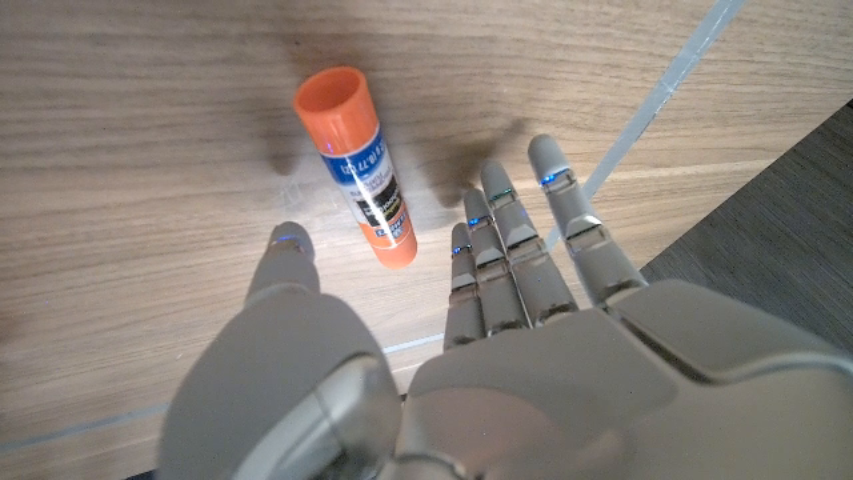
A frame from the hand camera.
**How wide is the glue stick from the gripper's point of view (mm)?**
26 mm

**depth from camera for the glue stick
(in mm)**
119 mm

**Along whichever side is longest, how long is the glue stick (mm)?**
95 mm

